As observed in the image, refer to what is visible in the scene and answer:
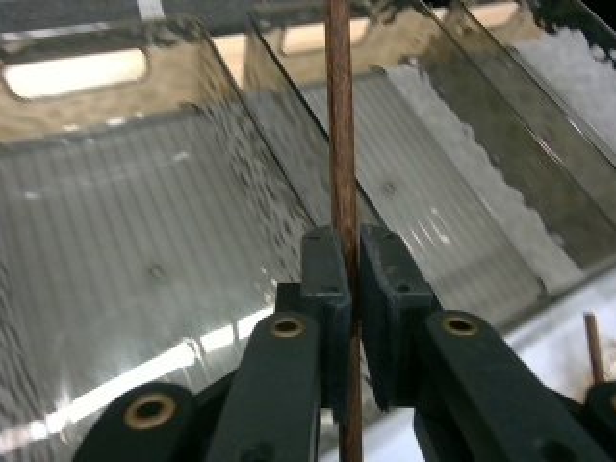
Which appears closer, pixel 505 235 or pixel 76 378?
pixel 76 378

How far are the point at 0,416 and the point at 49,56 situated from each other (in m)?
0.200

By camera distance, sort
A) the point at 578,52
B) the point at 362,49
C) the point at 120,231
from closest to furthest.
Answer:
the point at 120,231, the point at 362,49, the point at 578,52

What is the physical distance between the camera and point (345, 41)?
0.102 m

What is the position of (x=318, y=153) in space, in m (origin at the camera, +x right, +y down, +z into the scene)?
(0.007, -0.048, 0.256)

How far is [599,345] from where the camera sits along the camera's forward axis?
304mm

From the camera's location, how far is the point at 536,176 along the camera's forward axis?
0.297 metres

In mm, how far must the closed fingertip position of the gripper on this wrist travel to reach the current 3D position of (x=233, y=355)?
157

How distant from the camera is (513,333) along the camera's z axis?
0.294 meters

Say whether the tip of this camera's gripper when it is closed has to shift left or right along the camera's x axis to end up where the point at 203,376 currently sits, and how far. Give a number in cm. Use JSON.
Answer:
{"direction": "left", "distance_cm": 7.0}

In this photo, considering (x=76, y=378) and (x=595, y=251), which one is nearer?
(x=76, y=378)

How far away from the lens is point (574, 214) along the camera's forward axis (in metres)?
0.280

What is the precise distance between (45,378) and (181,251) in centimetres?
9.9

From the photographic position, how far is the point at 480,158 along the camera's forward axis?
0.337 metres

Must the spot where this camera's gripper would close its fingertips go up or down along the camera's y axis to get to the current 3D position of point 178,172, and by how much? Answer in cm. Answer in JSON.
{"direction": "up", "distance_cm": 4.9}

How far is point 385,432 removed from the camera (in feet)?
0.802

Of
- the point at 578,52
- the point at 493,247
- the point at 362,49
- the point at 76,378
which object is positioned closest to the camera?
the point at 76,378

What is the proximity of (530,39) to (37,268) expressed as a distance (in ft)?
1.693

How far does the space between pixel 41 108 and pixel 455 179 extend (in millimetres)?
313

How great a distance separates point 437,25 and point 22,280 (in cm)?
35.2

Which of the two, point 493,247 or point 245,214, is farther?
point 493,247

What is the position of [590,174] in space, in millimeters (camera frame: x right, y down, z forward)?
(210, -42, 305)

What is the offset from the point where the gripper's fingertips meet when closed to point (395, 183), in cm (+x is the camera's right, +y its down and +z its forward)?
(6.0, -4.6, 22.4)

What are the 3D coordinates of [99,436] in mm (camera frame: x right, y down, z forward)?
(-27, 26, 53)

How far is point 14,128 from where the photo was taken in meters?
0.276

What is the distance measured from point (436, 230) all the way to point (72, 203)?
257mm

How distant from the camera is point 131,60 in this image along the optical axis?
27.7 cm
